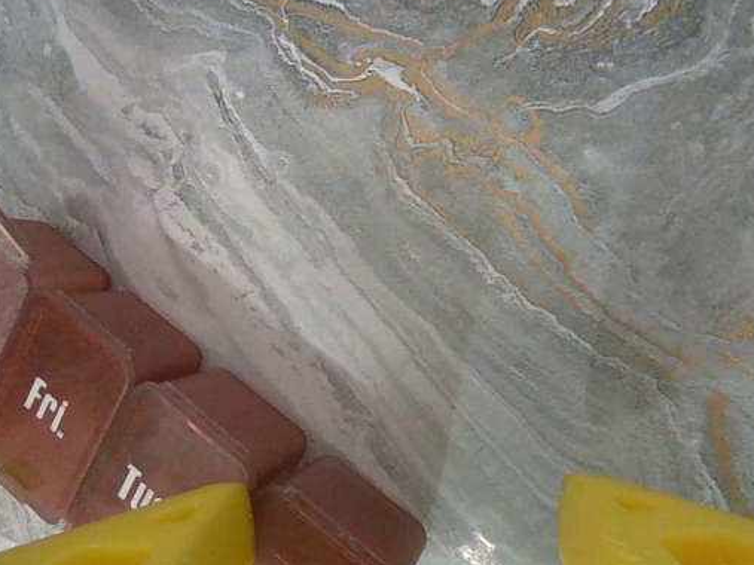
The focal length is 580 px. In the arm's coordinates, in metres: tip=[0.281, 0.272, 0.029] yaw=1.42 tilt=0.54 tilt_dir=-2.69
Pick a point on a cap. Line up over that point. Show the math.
Cap: pixel (81, 348)
Spot straight below the gripper: (431, 476)
Gap right in the image: about -0.058 m
Gap up in the image: about 0.026 m
Image right, in the arm's axes = (cos(yaw), sin(yaw)) = (cos(1.42), sin(1.42)) = (0.150, 0.989)
Image up, in the arm's axes = (-sin(yaw), cos(yaw)) = (-0.989, 0.150)
Move = gap right * image right + gap up * image up = -0.058 * (0.150, 0.989) + 0.026 * (-0.989, 0.150) = (-0.034, -0.053) m
Goal = tip + move = (0.281, 0.272) + (-0.034, -0.053) = (0.247, 0.219) m
Length of the move = sqrt((-0.034)^2 + (-0.053)^2) = 0.063 m
Lined up before the move (within 0.02 m)? 0.063 >= 0.02, so no
